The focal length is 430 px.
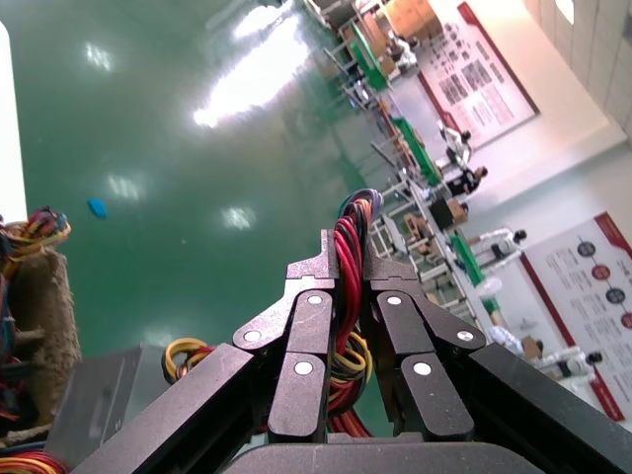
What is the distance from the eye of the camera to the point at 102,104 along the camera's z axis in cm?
209.2

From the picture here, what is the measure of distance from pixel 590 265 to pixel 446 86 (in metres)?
3.853

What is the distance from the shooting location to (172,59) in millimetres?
2809

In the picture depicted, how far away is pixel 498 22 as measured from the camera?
24.813 feet

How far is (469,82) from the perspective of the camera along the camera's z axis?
7.614 meters

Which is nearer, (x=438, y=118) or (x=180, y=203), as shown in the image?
(x=180, y=203)

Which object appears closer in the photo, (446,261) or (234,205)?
(234,205)

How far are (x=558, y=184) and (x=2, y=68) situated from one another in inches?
293.51

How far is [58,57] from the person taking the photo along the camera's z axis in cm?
199.1

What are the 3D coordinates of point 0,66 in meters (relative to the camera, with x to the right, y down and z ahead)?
(-0.598, -0.323, 0.812)

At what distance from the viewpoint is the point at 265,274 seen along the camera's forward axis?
2618 millimetres

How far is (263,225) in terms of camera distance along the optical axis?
2.857 metres

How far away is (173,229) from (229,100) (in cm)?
150.4

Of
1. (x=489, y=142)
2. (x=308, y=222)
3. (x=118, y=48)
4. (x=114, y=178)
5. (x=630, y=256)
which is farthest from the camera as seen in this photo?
(x=489, y=142)

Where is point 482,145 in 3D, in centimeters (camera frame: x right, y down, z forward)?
(284.4, -156.3, 736.1)

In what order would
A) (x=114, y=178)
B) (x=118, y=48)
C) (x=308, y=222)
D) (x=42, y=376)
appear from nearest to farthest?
(x=42, y=376) < (x=114, y=178) < (x=118, y=48) < (x=308, y=222)

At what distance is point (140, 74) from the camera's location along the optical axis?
8.110 ft

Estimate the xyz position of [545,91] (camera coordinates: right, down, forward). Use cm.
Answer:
(379.5, -241.1, 709.4)

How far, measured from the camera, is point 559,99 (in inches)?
274.92

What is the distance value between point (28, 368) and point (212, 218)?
2.105m

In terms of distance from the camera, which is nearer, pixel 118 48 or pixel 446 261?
pixel 118 48

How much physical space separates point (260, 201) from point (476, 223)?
5.204m

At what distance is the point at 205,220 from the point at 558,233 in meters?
6.116
